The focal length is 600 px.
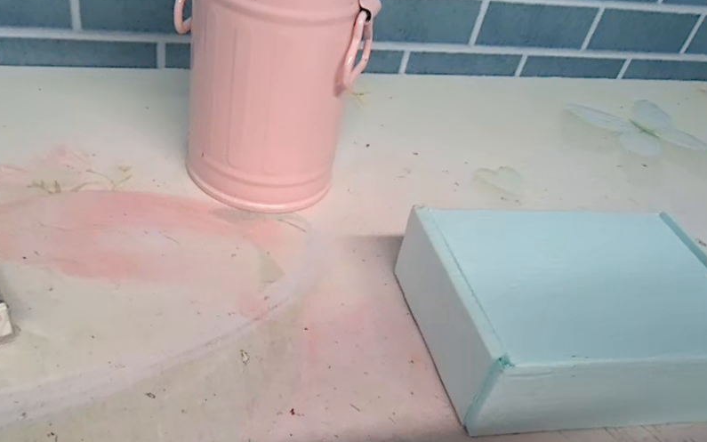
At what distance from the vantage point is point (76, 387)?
0.237m

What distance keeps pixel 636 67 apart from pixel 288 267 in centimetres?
53.5

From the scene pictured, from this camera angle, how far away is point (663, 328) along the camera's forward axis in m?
0.286

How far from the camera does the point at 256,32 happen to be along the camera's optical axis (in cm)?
31.9

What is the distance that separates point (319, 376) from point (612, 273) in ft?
0.502

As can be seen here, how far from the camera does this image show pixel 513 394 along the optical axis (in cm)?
25.6

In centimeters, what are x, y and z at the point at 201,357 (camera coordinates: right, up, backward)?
(-7.1, -5.9, -26.7)

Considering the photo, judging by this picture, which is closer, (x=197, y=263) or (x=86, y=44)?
(x=197, y=263)

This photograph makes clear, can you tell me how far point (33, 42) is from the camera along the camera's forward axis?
479 millimetres

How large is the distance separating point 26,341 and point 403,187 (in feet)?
0.843

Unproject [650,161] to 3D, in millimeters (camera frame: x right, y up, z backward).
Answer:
(234, 35, -539)

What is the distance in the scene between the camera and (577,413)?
276 millimetres

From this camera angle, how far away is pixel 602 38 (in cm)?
68.9

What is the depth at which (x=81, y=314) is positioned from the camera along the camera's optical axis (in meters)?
0.272

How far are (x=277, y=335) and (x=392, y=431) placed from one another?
73mm

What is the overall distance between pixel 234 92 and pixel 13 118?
0.543 ft

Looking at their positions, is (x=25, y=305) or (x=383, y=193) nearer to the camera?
(x=25, y=305)

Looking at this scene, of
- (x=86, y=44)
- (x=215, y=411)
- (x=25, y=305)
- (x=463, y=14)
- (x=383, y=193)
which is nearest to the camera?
(x=215, y=411)

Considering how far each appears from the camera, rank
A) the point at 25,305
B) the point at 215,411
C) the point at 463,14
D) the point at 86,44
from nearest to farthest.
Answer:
the point at 215,411 → the point at 25,305 → the point at 86,44 → the point at 463,14

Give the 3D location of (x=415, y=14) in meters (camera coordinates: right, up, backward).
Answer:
(0.048, 0.157, -0.594)

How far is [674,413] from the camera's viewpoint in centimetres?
29.7

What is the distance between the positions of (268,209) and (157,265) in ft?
0.268
